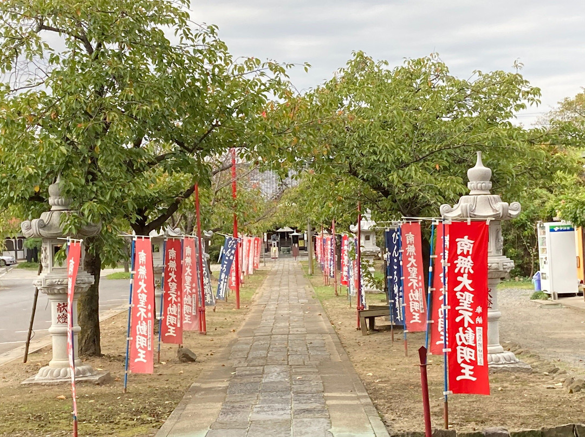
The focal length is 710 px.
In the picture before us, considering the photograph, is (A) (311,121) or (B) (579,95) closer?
(A) (311,121)

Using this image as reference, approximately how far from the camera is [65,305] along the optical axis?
9.54 m

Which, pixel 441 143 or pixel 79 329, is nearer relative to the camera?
pixel 79 329

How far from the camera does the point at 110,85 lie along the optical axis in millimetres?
9695

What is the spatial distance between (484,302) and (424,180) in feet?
11.0

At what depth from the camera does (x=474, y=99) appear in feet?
40.5

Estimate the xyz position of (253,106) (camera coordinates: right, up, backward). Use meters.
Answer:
(-0.57, 1.65, -10.47)

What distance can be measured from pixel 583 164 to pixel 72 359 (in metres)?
16.9

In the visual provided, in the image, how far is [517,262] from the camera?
2725cm

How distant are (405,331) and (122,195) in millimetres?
4928

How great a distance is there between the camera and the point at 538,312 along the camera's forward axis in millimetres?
17625

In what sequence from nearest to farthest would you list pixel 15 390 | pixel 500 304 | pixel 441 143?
1. pixel 15 390
2. pixel 441 143
3. pixel 500 304

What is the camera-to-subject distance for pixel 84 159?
949 centimetres

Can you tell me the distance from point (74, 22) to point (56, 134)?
1644 mm

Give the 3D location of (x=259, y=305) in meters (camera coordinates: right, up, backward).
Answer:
(-1.05, -2.75, -22.55)

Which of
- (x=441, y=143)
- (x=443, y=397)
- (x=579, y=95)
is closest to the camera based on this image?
(x=443, y=397)

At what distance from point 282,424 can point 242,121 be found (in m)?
5.09

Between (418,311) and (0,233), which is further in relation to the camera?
(0,233)

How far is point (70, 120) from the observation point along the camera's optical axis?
30.3ft

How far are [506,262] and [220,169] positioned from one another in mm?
6302

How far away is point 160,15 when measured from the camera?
9.98m

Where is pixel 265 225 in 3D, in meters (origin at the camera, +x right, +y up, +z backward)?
(-1.56, -0.39, -41.41)

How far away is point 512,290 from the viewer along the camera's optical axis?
23531 millimetres
